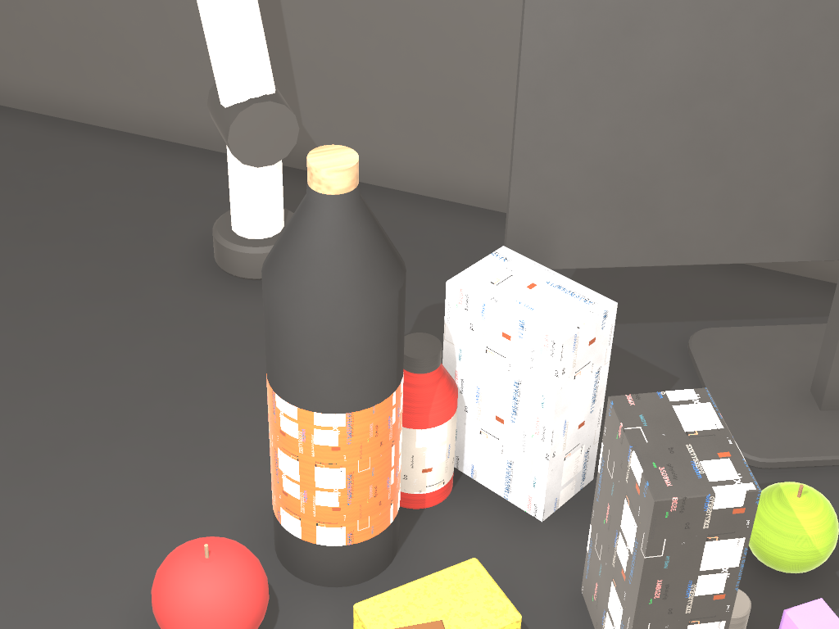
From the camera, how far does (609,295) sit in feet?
4.048

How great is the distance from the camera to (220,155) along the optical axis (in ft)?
4.642

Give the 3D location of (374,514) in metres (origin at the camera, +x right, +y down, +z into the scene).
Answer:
(-0.030, 0.133, 0.917)

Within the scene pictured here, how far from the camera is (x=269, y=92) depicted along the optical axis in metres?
1.153

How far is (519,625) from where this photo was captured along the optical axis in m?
0.890

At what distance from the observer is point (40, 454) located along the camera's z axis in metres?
1.045

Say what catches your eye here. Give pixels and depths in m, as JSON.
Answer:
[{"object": "box", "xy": [527, 378], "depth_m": 0.943}]

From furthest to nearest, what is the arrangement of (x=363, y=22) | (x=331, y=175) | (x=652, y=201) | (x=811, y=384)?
(x=363, y=22) > (x=811, y=384) > (x=652, y=201) > (x=331, y=175)

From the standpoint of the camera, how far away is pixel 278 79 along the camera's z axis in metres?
1.345

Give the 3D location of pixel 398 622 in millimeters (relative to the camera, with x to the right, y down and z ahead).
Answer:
(-13, 196, 879)

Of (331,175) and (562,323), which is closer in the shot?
(331,175)

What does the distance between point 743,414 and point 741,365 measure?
6.3 cm

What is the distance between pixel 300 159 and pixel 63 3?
28.3cm

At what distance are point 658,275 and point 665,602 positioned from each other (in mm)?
487

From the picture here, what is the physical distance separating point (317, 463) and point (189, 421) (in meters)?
0.232

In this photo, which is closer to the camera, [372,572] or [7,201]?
[372,572]

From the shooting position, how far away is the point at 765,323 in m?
1.206

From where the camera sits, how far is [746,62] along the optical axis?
3.071 ft
